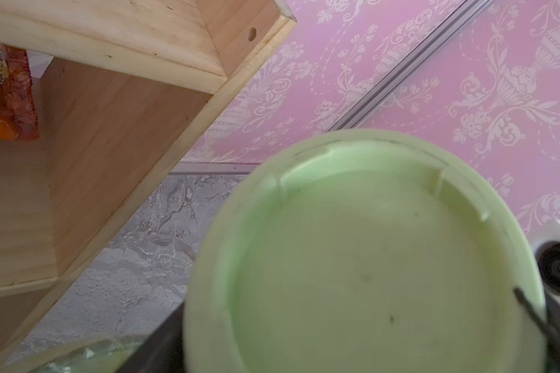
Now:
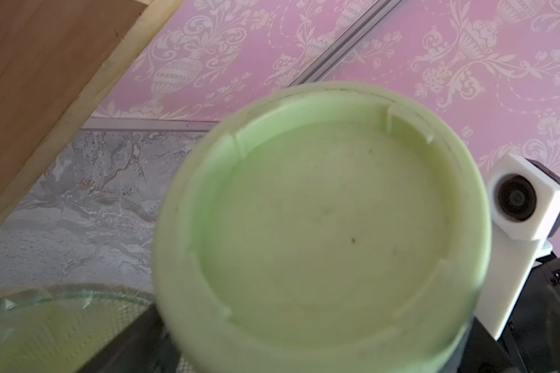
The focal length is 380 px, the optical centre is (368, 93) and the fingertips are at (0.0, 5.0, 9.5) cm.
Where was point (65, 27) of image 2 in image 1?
[145, 106]
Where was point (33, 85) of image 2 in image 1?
[115, 154]
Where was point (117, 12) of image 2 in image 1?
[188, 98]
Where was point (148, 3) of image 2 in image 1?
[213, 93]
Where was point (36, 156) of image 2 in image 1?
[116, 217]
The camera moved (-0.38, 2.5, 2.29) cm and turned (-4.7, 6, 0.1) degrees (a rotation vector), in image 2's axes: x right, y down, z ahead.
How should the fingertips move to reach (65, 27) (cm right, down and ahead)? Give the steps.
Same point in image 1: (145, 106)
Lens distortion: small, but non-square pixels can throw off triangulation
Depth by eye ≈ 22.7 cm
Right of the camera ≈ -18.1 cm
Down from the camera ≈ -3.7 cm
Offset = (right, down, depth) - fingertips = (-18.1, -3.7, 22.7) - (0.0, 5.0, 9.5) = (-18.1, -8.7, 13.2) cm
Is that point where the fingertips would close? no
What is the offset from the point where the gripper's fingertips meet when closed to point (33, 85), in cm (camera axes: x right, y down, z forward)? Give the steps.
Same point in image 1: (115, 154)
Lens distortion: small, but non-square pixels can throw off triangulation
Depth by eye ≈ 23.6 cm
Right of the camera = (x - centre x) * depth / focal length = (33 - 368) * 23.6 / 380 = -20.8 cm
Down from the camera = (y - centre y) * depth / focal length = (85 - 93) * 23.6 / 380 = -0.5 cm
Offset = (right, down, depth) - fingertips = (-20.8, -0.5, 23.6) - (0.0, 5.0, 9.5) = (-20.8, -5.5, 14.1) cm
Is that point where the fingertips would close? no
